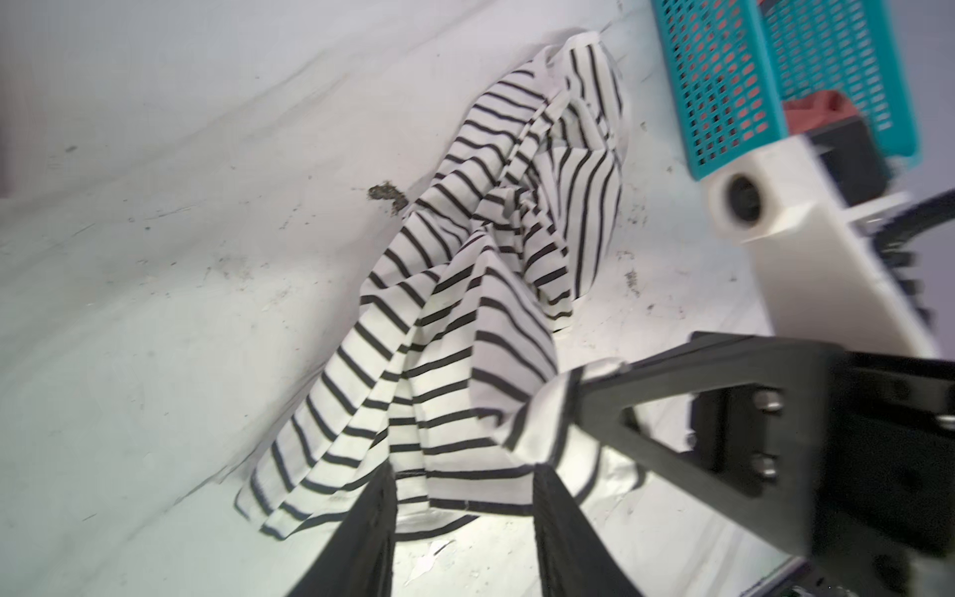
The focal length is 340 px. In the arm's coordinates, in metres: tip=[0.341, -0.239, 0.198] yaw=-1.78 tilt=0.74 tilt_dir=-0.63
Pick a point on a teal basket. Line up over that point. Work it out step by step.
Teal basket: pixel (747, 56)
Where the gripper would land: (396, 412)
Offset right in the image ≈ 0.299 m
Offset up in the image ≈ 0.291 m
Image right, in the arm's axes = (cos(yaw), sin(yaw)) = (cos(-1.78), sin(-1.78)) = (-0.208, -0.978)
Image up, in the arm's axes = (-sin(yaw), cos(yaw)) = (0.978, -0.208)
Move = offset right × image right + offset up × image up = 0.299 × (-0.208, -0.978) + 0.291 × (0.978, -0.208) = (0.222, -0.353) m
New position = tip + move = (0.341, -0.239) + (0.222, -0.353) = (0.563, -0.592) m
Length of the move = √(0.222² + (-0.353)²) = 0.417 m
Lined up before the move (within 0.02 m)? 0.417 ≥ 0.02, so no
